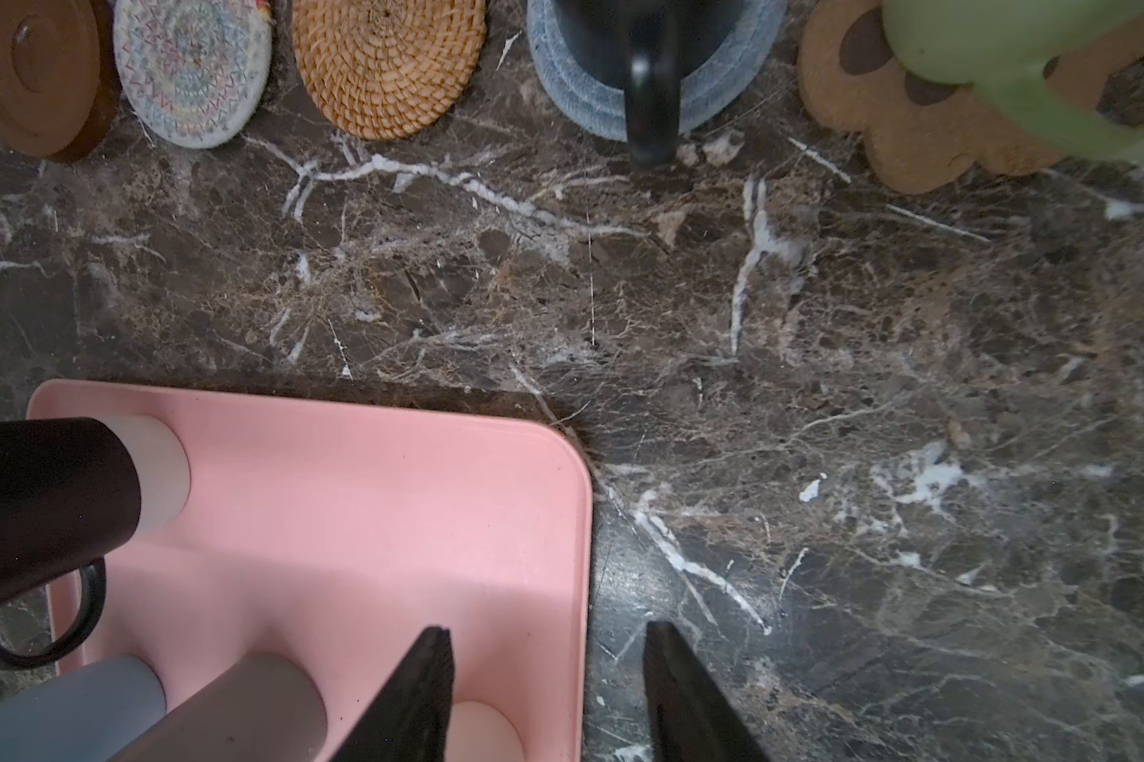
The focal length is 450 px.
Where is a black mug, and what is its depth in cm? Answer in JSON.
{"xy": [34, 495], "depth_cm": 20.8}
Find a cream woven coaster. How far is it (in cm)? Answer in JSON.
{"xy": [387, 56], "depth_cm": 22.1}
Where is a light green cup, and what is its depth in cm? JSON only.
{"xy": [985, 42], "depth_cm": 13.8}
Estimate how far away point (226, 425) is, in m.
0.27
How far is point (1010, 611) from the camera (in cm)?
18.9
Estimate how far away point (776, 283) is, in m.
0.20
